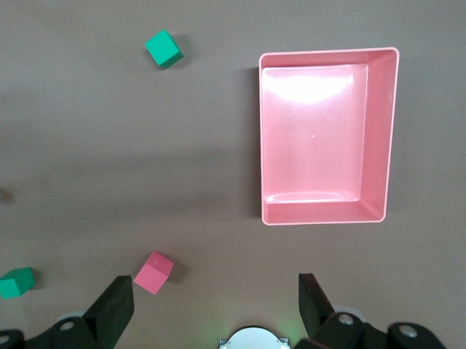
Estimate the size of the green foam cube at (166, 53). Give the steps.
Physical size ≈ 6.0 cm
Opposite edges: (155, 36), (173, 63)
Apparent size = √((173 - 155)² + (63 - 36)²) = 32 px
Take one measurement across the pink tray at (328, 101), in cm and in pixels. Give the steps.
Physical size ≈ 25.3 cm
Opposite edges: (260, 137), (391, 134)
Apparent size = √((391 - 260)² + (137 - 134)²) = 131 px
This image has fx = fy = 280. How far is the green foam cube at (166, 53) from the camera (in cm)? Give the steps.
Distance from the camera = focal length × physical size / apparent size = 280 × 6.0 / 32 = 52.5 cm
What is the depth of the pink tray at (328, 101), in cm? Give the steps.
Distance from the camera = focal length × physical size / apparent size = 280 × 25.3 / 131 = 54.1 cm
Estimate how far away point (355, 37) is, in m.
0.56
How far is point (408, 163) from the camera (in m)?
0.62
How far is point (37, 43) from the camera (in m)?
0.59
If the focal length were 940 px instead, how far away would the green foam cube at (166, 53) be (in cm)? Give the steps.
Distance from the camera = focal length × physical size / apparent size = 940 × 6.0 / 32 = 176.2 cm
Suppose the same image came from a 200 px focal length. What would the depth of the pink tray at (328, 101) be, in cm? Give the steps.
Distance from the camera = focal length × physical size / apparent size = 200 × 25.3 / 131 = 38.6 cm
